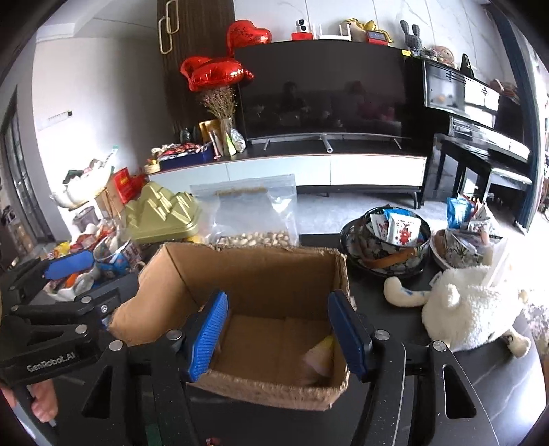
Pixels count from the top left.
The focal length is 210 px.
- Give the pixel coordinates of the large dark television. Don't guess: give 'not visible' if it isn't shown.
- (322,92)
